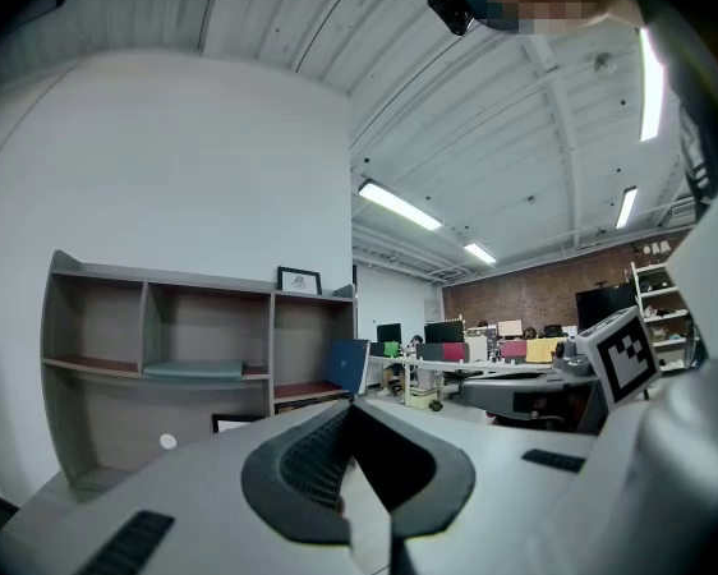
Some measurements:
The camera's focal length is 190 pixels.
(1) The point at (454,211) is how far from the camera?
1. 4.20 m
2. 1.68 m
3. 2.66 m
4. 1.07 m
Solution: 3.
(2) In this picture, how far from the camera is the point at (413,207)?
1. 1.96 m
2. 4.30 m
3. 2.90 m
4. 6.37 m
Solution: 1.
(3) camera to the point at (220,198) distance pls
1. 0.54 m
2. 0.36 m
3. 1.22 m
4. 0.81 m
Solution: 1.
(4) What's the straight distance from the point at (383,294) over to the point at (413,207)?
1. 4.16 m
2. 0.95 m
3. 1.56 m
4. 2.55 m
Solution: 4.
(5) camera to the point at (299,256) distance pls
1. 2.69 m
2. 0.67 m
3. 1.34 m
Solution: 2.
